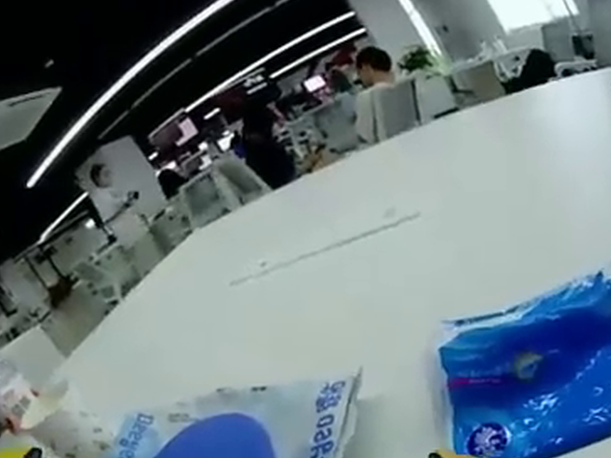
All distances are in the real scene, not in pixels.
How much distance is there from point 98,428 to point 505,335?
1.060 feet

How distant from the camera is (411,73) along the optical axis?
3.171 metres

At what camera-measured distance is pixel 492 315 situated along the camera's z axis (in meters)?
0.218

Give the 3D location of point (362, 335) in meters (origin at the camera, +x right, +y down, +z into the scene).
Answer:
(0.047, 0.082, 0.271)

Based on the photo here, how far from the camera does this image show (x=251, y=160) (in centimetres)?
233.7

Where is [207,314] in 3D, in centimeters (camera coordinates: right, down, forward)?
(-13.4, 11.7, 46.7)

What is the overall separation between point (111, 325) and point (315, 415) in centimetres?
65.5

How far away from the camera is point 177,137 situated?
11.399 feet

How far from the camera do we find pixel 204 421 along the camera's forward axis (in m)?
0.228

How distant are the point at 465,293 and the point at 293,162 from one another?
219.1 cm

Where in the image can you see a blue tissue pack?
[551,369]

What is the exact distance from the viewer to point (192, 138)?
3466 mm

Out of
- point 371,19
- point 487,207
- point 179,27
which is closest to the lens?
point 487,207

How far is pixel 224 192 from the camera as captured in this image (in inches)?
128.24

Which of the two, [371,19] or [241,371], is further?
[371,19]

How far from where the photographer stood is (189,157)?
3.533 m

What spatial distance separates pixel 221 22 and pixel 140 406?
5.229 meters

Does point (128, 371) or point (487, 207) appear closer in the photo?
point (487, 207)
